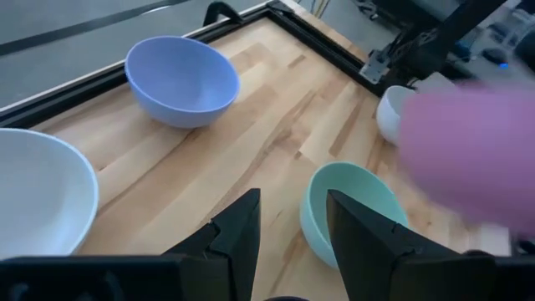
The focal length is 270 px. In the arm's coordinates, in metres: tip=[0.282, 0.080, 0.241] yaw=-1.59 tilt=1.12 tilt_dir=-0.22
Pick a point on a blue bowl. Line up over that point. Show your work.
Blue bowl: at (182, 76)
Where the gripper would land: below the image
Offset right in the image ≈ -0.083 m
Offset up in the image ≈ 0.310 m
Image right, in the arm's axes = (cos(yaw), sin(yaw)) = (cos(-1.59), sin(-1.59)) = (-0.019, -1.000)
Image up, in the arm's axes = (-sin(yaw), cos(yaw)) = (1.000, -0.019)
Move = offset right × image right + offset up × image up = -0.083 × (-0.019, -1.000) + 0.310 × (1.000, -0.019) = (0.312, 0.077) m
Target = tip + move = (0.282, 0.080) + (0.312, 0.077) = (0.594, 0.157) m
Distance to move = √(0.312² + 0.077²) = 0.321 m
Lined up already (within 0.02 m)? 0.321 ≥ 0.02, so no
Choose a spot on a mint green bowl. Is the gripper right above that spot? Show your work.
Mint green bowl: at (340, 176)
Where the gripper would land: below the image
Offset right in the image ≈ 0.155 m
Offset up in the image ≈ 0.163 m
Image right, in the arm's axes = (cos(yaw), sin(yaw)) = (cos(-1.59), sin(-1.59)) = (-0.019, -1.000)
Image up, in the arm's axes = (-sin(yaw), cos(yaw)) = (1.000, -0.019)
Move = offset right × image right + offset up × image up = 0.155 × (-0.019, -1.000) + 0.163 × (1.000, -0.019) = (0.160, -0.158) m
Target = tip + move = (0.282, 0.080) + (0.160, -0.158) = (0.442, -0.078) m
Distance to move = √(0.160² + (-0.158)²) = 0.225 m
Lined up (within 0.02 m)? 0.225 ≥ 0.02, so no
